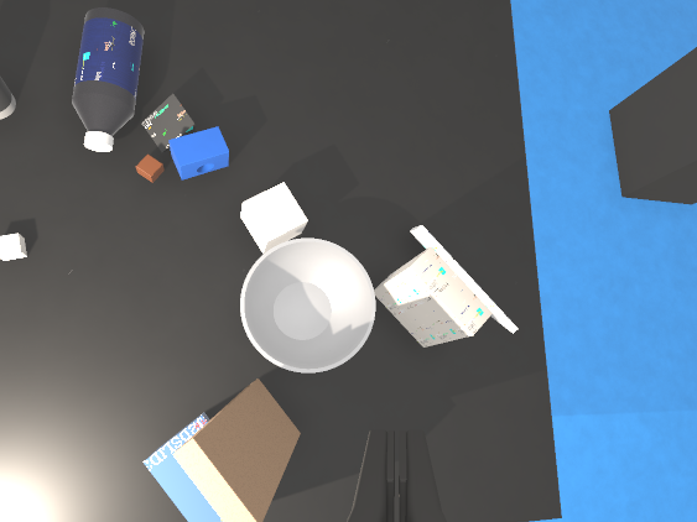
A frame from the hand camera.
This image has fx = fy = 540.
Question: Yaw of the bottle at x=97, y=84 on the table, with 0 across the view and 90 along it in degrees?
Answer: 90°

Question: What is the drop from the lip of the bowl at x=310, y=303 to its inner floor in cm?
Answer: 5.9 cm

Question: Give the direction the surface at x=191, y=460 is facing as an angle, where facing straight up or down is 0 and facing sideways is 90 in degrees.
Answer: 19°

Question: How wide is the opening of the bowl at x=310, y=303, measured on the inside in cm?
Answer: 15.2 cm

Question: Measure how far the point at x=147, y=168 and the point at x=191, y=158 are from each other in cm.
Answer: 5.6 cm

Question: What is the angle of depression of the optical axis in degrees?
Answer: 71°

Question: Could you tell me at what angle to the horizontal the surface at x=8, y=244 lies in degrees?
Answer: 0°

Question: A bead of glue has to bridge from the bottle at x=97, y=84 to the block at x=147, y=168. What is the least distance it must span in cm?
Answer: 3.2 cm

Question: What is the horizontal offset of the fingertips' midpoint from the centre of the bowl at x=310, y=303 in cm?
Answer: 13.6 cm

